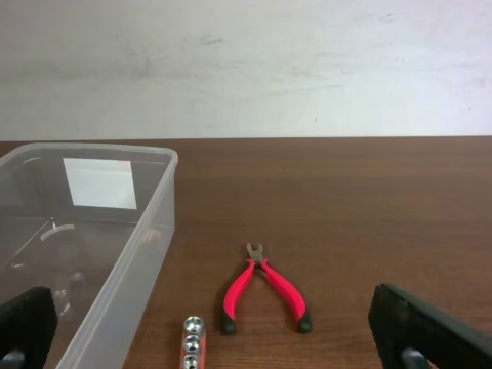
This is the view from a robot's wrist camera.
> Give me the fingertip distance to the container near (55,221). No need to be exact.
approximately 38 cm
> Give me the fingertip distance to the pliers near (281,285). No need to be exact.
approximately 22 cm
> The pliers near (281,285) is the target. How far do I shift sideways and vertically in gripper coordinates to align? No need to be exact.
6 cm to the right and 14 cm down
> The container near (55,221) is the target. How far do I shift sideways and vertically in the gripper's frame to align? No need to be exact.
20 cm to the left and 15 cm down
